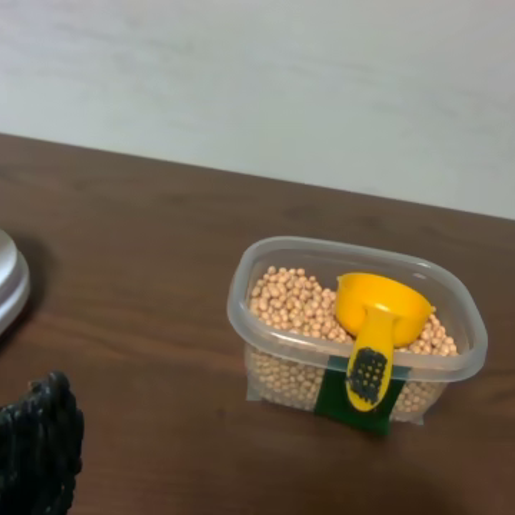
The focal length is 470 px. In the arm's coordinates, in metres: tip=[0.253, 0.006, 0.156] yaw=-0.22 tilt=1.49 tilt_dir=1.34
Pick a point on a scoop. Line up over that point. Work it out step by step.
Scoop: at (376, 322)
Where the gripper would land: below the image
Gap right in the image ≈ 0.059 m
Gap up in the image ≈ 0.165 m
Image right, in the arm's axes = (cos(yaw), sin(yaw)) = (cos(-0.22), sin(-0.22)) = (0.976, -0.218)
Image up, in the arm's axes = (-sin(yaw), cos(yaw)) = (0.218, 0.976)
Move = gap right × image right + gap up × image up = 0.059 × (0.976, -0.218) + 0.165 × (0.218, 0.976) = (0.094, 0.148) m
Target = tip + move = (0.253, 0.006) + (0.094, 0.148) = (0.347, 0.154) m
Distance to move = √(0.094² + 0.148²) = 0.175 m
Lined up already (within 0.02 m)? 0.175 ≥ 0.02, so no
